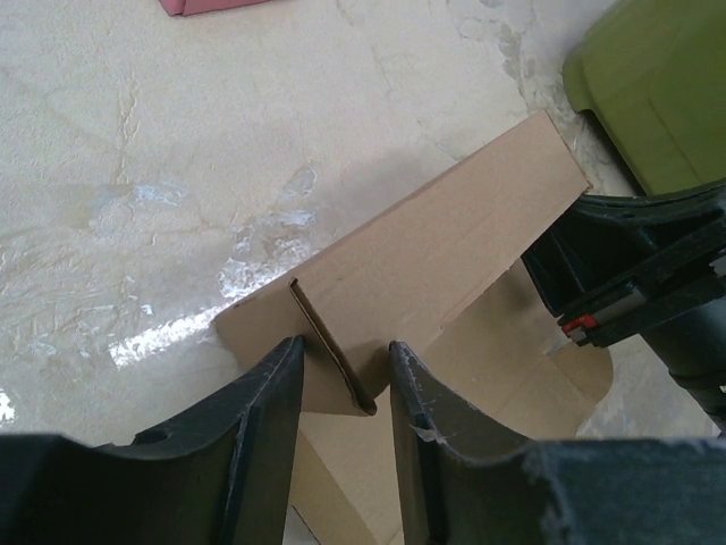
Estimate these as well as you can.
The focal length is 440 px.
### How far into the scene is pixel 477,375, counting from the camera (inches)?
10.8

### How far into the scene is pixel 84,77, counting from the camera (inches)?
8.5

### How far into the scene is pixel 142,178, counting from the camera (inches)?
8.5

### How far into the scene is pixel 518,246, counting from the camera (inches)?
7.8

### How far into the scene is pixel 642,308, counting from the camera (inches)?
8.2

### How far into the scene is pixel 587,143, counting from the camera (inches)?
16.1

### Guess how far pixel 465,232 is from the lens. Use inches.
7.2

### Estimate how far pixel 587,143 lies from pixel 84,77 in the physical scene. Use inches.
15.5

